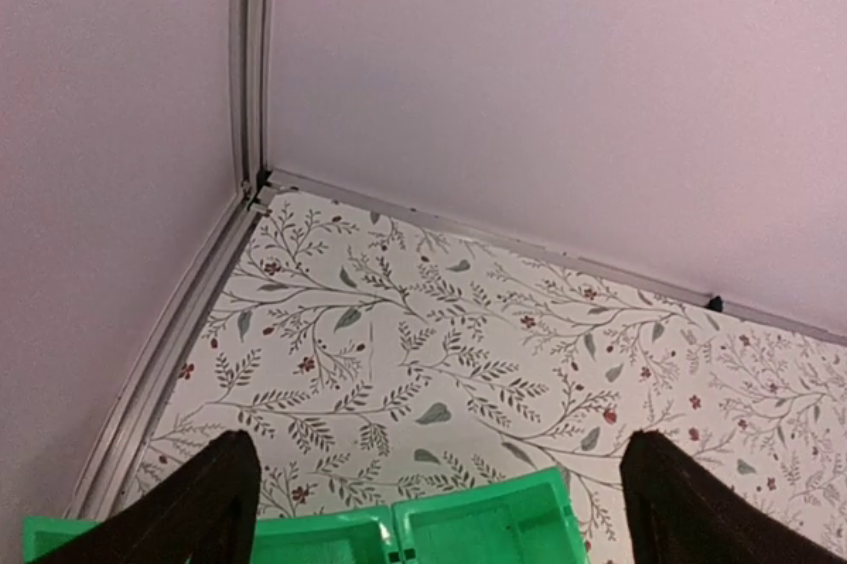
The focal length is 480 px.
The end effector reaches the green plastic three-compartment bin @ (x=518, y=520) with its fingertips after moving 62 mm right, 273 mm down and 132 mm forward.
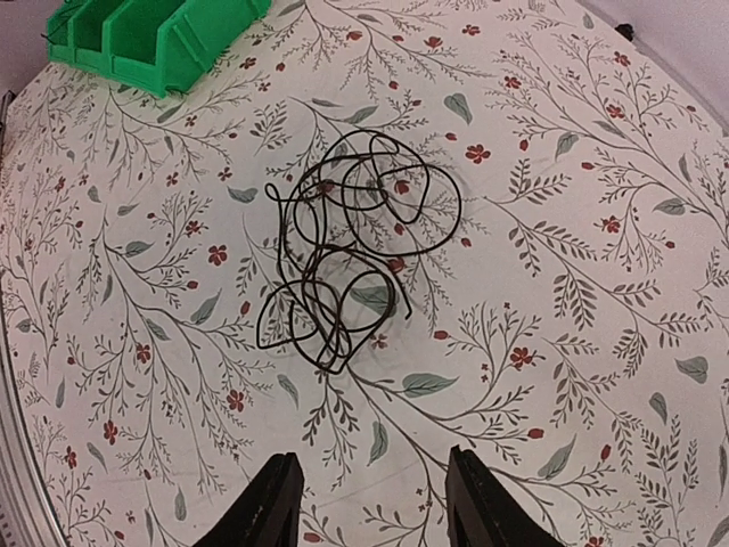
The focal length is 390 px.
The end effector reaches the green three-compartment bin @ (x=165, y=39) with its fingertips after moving 175 mm left, 157 mm up and 265 mm forward.
